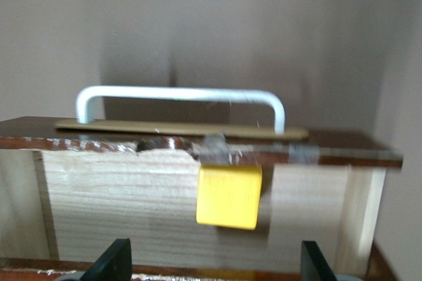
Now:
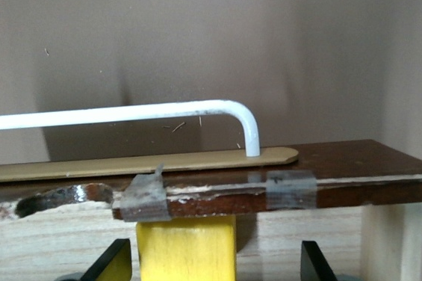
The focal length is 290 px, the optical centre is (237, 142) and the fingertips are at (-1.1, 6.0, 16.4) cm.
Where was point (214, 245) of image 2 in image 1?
[248, 185]
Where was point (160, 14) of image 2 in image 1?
[209, 12]
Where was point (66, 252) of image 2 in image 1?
[133, 186]
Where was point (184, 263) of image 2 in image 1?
[227, 195]
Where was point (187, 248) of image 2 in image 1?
[230, 186]
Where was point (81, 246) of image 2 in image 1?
[144, 183]
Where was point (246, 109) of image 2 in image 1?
[279, 102]
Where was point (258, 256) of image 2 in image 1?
[270, 204]
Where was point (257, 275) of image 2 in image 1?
[267, 217]
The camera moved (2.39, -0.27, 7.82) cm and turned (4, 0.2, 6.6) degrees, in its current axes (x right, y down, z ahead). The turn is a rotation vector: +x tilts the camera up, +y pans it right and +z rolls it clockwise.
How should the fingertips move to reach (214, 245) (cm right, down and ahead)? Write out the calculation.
Match in image 1: (248, 185)
Lens distortion: small
Corrected for the turn = (248, 185) rotated by (-4, -0.2, -6.6) degrees = (253, 204)
Shift in y = 204 - 245 = -41 px
Pixels from centre = 204 - 142 = 62 px
Depth = (focal length * move down - pixels from centre * move ahead) / shift = (290 * (-0.27) - 62 * 7.82) / (-41) = (-78.3 - 484.84) / (-41) = -563.14 / (-41) = 13.7 cm
Right of the camera = (x - centre x) * depth / focal length = (214 - 237) * 13.7 / 290 = -1.1 cm
Down from the camera = (y - centre y) * depth / focal length = (245 - 142) * 13.7 / 290 = 4.9 cm
From the fingertips = (right, down, depth) - fingertips = (-1.1, 4.9, 13.7) - (-1.1, 6.0, 16.4) = (0.0, -1.1, -2.7) cm
Would the fingertips close on that exact spot? maybe
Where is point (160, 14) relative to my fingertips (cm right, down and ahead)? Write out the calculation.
Match in image 1: (209, 12)
Lens distortion: small
Corrected for the turn = (209, 12) rotated by (-4, -0.2, -6.6) degrees = (196, 39)
Shift in x = 196 - 160 = 36 px
Pixels from centre = 196 - 237 = -41 px
Depth = (focal length * move right - pixels from centre * move ahead) / shift = (290 * 2.39 - (-41) * 7.82) / 36 = (693.1 - (-320.62)) / 36 = 1013.72 / 36 = 28.2 cm
Right of the camera = (x - centre x) * depth / focal length = (160 - 237) * 28.2 / 290 = -7.5 cm
Down from the camera = (y - centre y) * depth / focal length = (14 - 142) * 28.2 / 290 = -12.4 cm
From the fingertips = (right, down, depth) - fingertips = (-7.5, -12.4, 28.2) - (-1.1, 6.0, 16.4) = (-6.4, -18.4, 11.8) cm
Would the fingertips close on that exact spot? no
